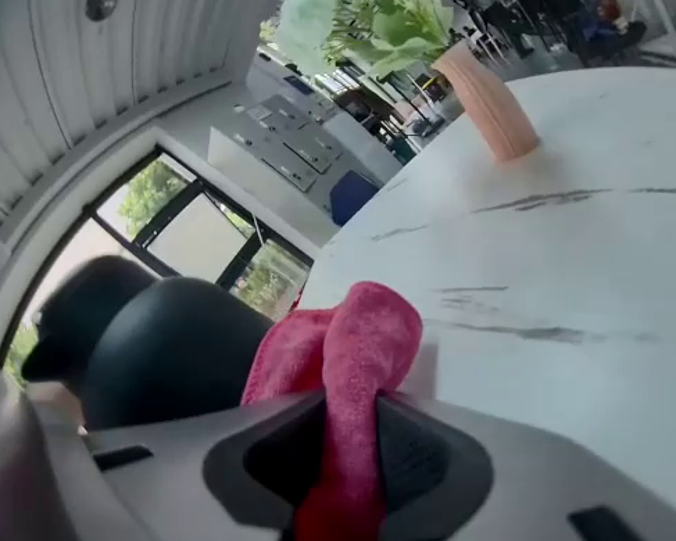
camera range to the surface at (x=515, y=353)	8.9 centimetres.
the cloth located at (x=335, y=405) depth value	8.9 centimetres.
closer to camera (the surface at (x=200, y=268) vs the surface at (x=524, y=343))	The surface at (x=524, y=343).
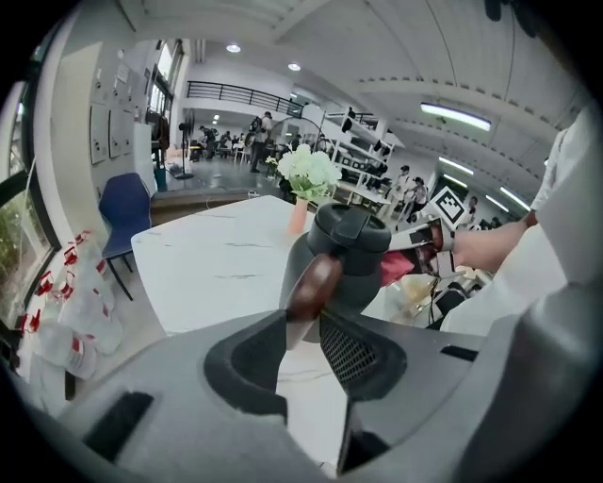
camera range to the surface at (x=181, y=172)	254.5 centimetres.
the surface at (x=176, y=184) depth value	209.8 centimetres.
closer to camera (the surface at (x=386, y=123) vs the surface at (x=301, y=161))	The surface at (x=301, y=161).
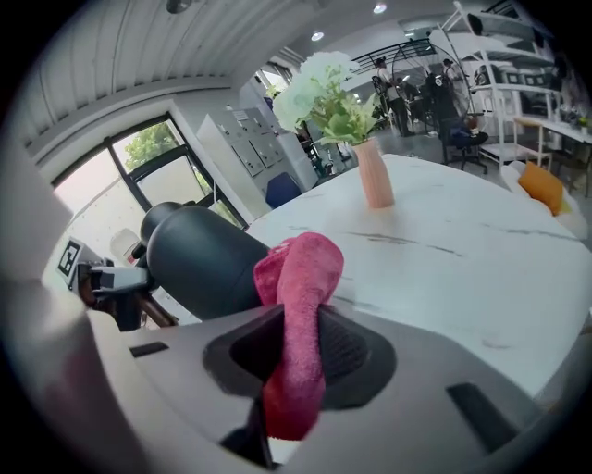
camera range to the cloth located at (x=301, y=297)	9.7 centimetres.
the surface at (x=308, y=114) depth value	14.7 centimetres.
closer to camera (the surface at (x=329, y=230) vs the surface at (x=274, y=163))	The surface at (x=329, y=230).
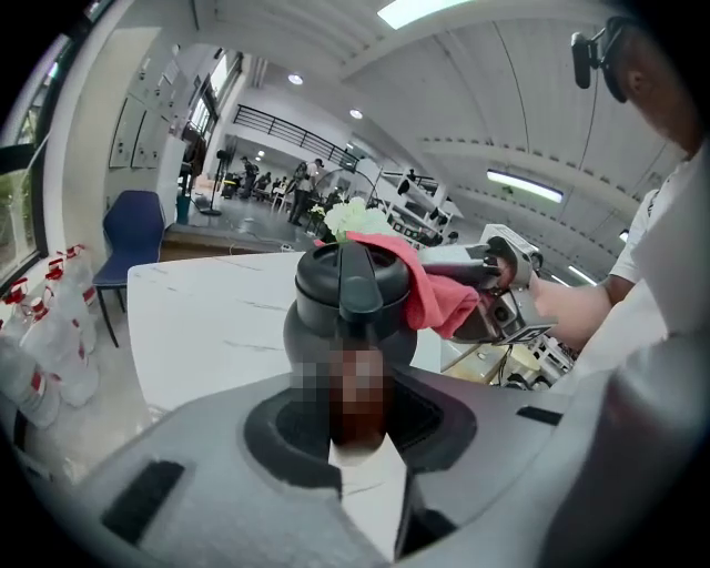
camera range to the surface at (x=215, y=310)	28.1 centimetres.
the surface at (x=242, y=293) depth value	36.3 centimetres.
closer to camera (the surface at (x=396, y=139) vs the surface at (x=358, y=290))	The surface at (x=358, y=290).
